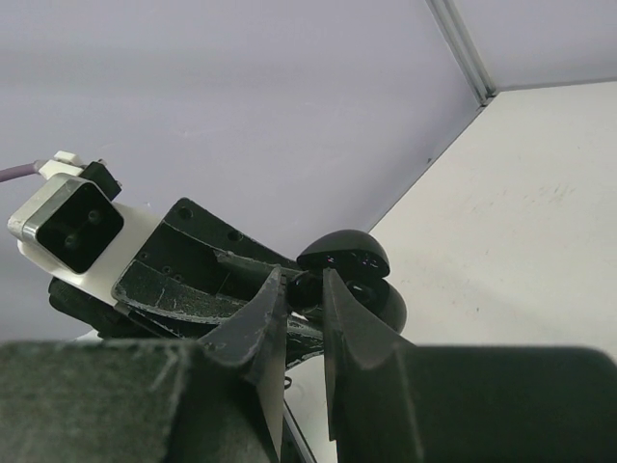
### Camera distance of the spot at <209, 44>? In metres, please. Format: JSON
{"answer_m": 0.600}

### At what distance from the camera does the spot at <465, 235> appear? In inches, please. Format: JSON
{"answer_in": 21.8}

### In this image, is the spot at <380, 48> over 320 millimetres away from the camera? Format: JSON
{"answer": true}

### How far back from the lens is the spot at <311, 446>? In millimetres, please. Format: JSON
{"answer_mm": 478}

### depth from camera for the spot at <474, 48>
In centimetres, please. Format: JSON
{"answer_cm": 75.7}

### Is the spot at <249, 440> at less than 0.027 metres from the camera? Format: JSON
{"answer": false}

